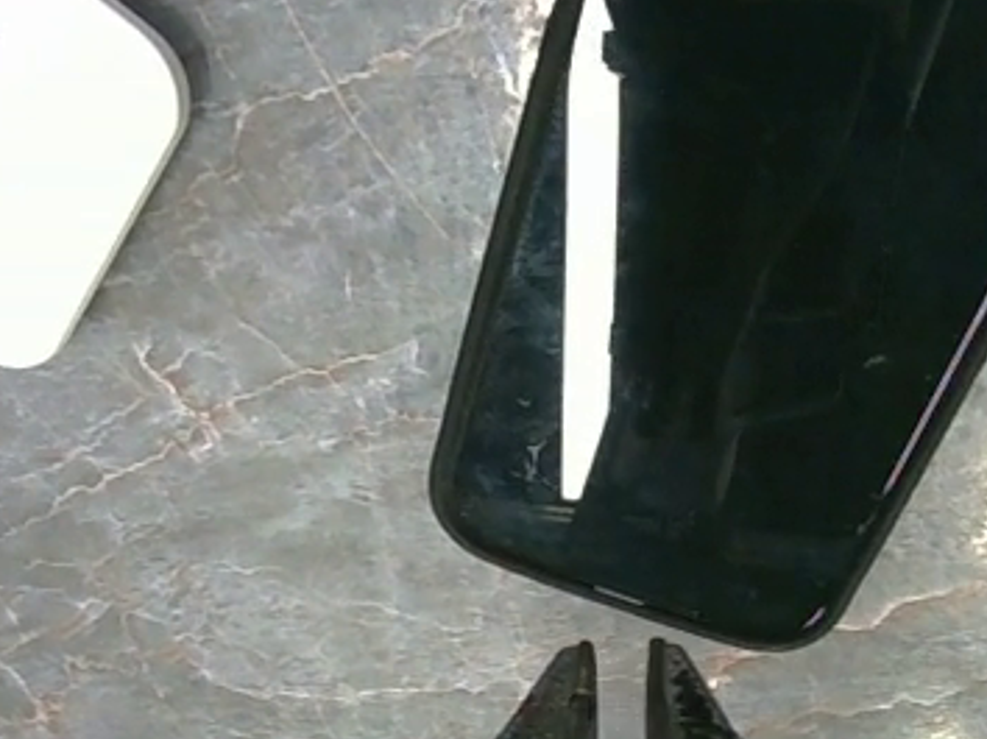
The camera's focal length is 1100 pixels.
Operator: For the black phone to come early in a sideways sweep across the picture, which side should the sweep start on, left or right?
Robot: Right
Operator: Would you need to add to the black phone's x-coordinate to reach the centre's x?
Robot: No
